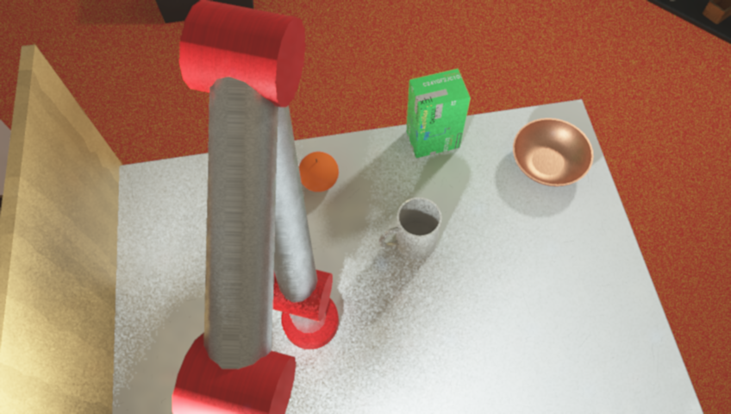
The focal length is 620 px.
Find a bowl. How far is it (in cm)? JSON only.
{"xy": [552, 152], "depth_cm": 122.9}
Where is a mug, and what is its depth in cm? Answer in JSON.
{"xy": [416, 223], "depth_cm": 116.5}
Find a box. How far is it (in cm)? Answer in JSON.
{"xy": [436, 112], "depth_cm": 110.9}
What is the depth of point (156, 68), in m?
2.362
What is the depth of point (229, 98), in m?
0.494
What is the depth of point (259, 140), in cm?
50.0
